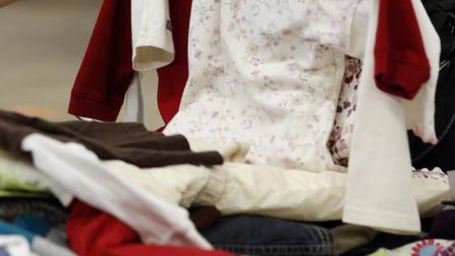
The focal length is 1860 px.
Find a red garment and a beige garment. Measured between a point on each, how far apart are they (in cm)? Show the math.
Red garment: pixel (116, 13), depth ≈ 209.3 cm
Beige garment: pixel (265, 189), depth ≈ 171.5 cm
Difference across the image ≈ 21.7 cm
Depth difference = 209.3 - 171.5 = 37.8 cm
Distance = √(difference across the image² + depth difference²) = √(21.7² + 37.8²) = 43.6 cm
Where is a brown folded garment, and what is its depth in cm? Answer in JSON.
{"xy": [67, 130], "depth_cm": 167.9}
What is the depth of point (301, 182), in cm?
175.0
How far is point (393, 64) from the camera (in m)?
1.72
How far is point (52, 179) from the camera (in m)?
1.61
